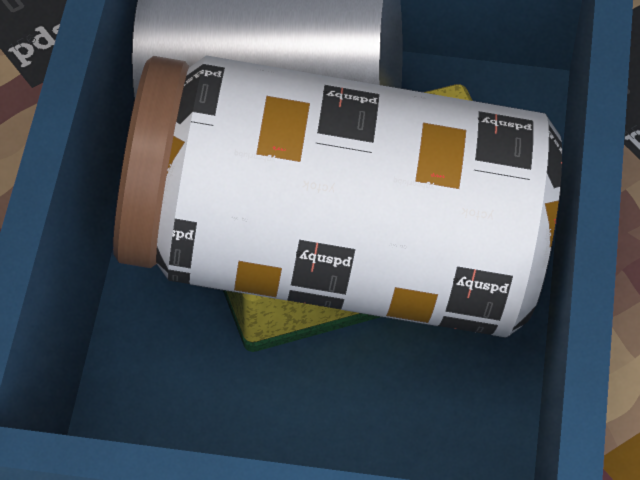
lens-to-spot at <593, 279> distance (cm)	66
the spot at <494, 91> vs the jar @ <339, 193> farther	spot at <494, 91>
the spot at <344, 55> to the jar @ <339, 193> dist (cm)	8
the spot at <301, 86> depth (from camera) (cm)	69
